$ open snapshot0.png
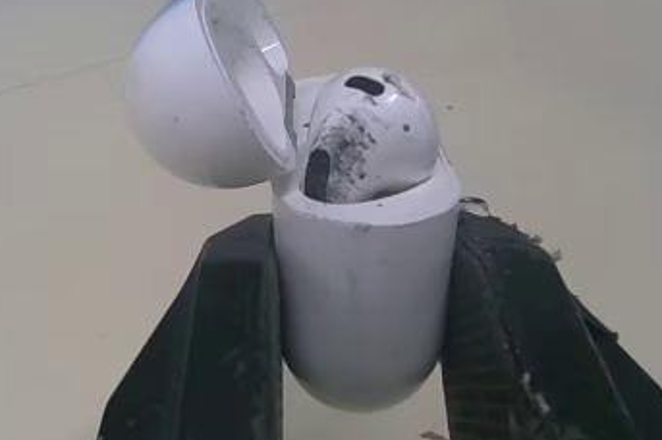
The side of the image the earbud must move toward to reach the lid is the left.
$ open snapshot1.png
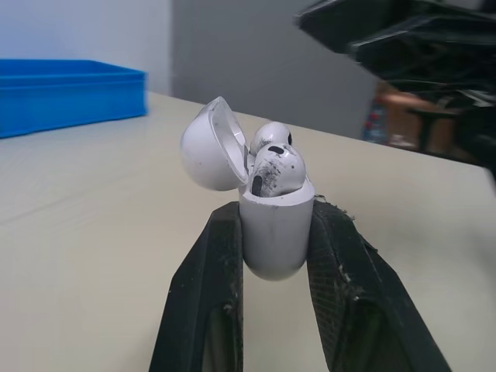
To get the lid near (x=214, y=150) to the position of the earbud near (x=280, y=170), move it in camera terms 1.6 cm right, 0.5 cm down and 0.2 cm forward.
